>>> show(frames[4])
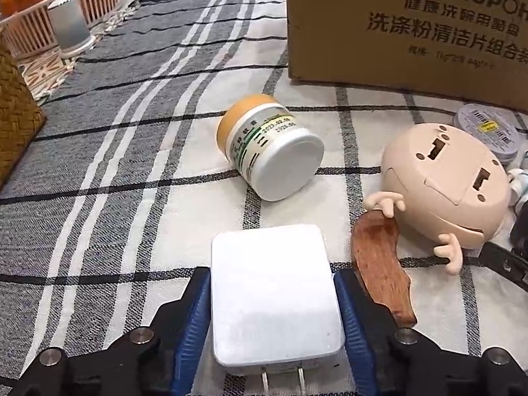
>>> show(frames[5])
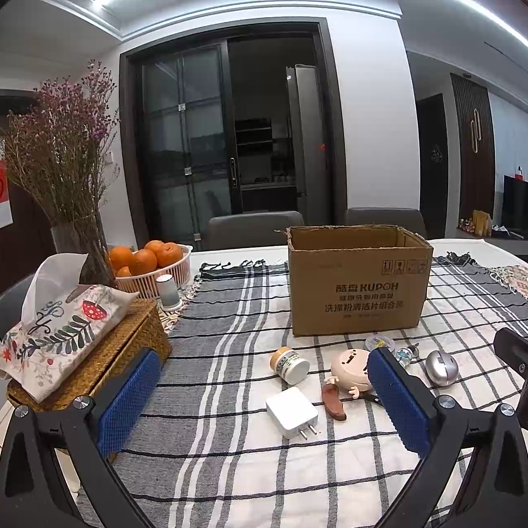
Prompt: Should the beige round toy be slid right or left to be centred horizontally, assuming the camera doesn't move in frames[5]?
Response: left

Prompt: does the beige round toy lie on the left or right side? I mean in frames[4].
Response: right

